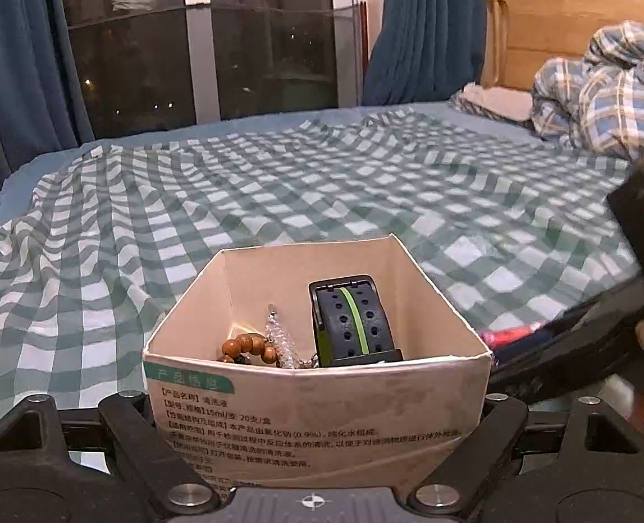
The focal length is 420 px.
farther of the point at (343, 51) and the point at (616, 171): the point at (343, 51)
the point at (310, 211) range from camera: 0.581 m
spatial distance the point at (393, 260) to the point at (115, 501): 0.154 m
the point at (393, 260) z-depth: 0.188 m
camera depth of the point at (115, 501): 0.053 m
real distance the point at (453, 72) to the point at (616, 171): 1.119 m
